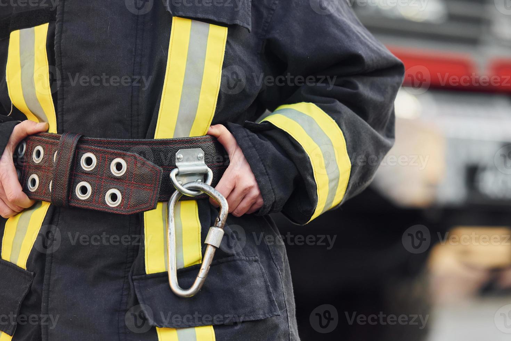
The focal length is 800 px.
point (x=27, y=198) camera distance - 111.7 cm.
depth at the metal carabiner - 105.0 cm.
the silver reflective stripe at (x=192, y=79) camera range - 109.9 cm.
distance camera to the jacket cuff at (x=255, y=163) - 113.1 cm.
